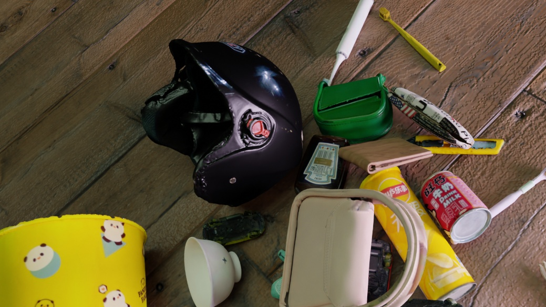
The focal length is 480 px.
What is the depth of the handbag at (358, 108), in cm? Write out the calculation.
Opposite edges: (313, 109), (392, 109)
Physical span ≈ 13.8 cm
Span in the image = 392 - 313 = 79 px
Distance = focal length · physical span / span in the image = 480 · 13.8 / 79 = 83.8 cm
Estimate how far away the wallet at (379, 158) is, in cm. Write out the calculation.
Opposite edges: (338, 151), (432, 155)
Physical span ≈ 14.6 cm
Span in the image = √((432 - 338)² + (155 - 151)²) = 94 px
Distance = focal length · physical span / span in the image = 480 · 14.6 / 94 = 74.6 cm
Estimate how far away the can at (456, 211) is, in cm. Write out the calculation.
Opposite edges: (432, 174), (478, 236)
Physical span ≈ 11.2 cm
Span in the image = √((478 - 432)² + (236 - 174)²) = 77 px
Distance = focal length · physical span / span in the image = 480 · 11.2 / 77 = 69.8 cm
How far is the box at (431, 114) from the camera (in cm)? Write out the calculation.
Opposite edges: (388, 89), (472, 146)
Physical span ≈ 16.0 cm
Span in the image = √((472 - 388)² + (146 - 89)²) = 102 px
Distance = focal length · physical span / span in the image = 480 · 16.0 / 102 = 75.3 cm
